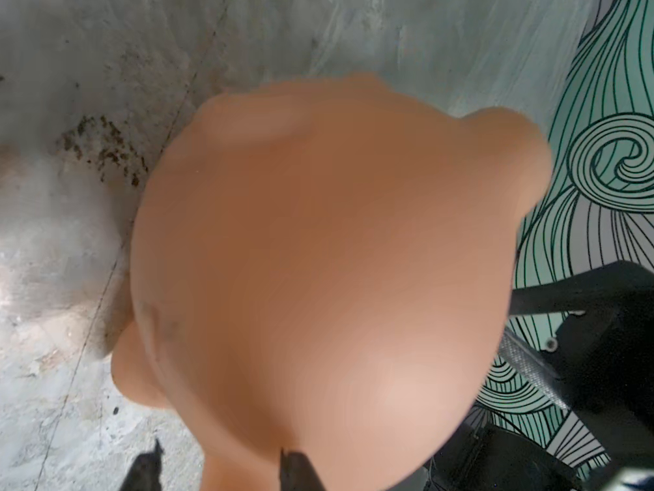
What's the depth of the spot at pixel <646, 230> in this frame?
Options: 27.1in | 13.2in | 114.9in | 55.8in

27.1in

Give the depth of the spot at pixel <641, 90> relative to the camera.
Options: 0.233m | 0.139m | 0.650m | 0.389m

0.650m

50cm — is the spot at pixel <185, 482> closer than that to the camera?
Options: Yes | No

Yes

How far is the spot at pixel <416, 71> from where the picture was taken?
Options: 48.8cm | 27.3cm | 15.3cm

27.3cm

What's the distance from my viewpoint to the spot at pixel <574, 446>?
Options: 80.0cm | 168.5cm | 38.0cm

80.0cm

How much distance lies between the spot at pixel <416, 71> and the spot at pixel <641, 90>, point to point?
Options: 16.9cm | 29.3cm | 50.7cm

50.7cm

